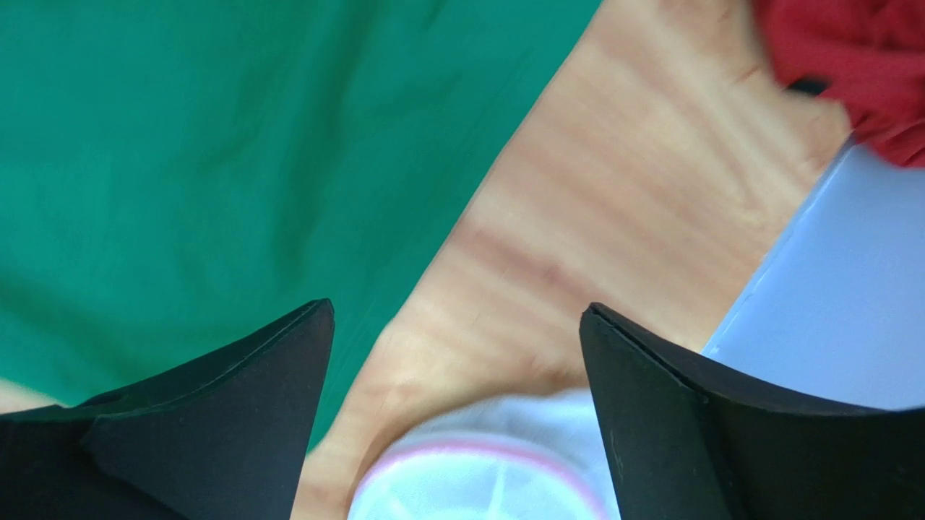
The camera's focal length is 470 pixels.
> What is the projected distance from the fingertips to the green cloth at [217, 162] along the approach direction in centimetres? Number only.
8.7
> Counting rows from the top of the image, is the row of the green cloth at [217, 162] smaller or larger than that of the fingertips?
smaller
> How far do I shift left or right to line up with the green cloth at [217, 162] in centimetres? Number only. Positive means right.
-10.9
